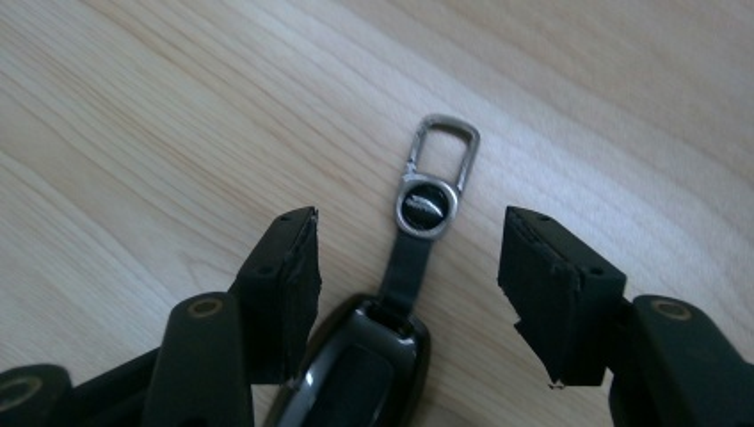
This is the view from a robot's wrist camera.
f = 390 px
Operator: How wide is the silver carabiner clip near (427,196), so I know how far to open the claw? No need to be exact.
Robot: 0.02 metres
